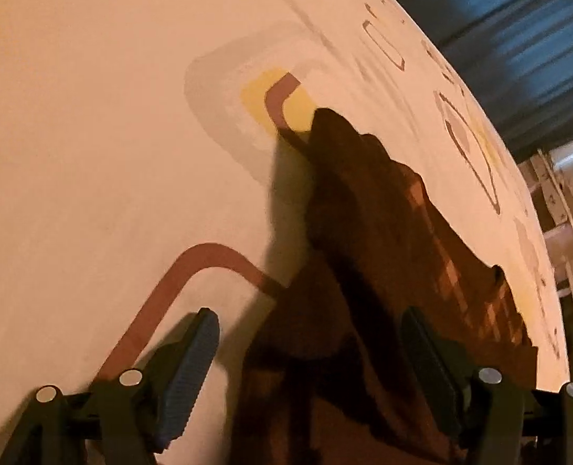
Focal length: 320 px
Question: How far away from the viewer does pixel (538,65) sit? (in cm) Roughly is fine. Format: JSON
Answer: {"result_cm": 201}

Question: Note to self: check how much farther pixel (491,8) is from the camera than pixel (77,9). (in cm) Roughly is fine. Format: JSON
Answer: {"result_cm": 175}

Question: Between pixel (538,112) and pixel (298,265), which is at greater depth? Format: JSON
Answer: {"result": "pixel (538,112)"}

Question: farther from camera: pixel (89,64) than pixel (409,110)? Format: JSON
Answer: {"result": false}

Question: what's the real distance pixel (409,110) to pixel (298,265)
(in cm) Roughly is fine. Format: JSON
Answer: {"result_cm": 32}

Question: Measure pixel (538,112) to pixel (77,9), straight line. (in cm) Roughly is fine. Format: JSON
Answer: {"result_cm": 360}

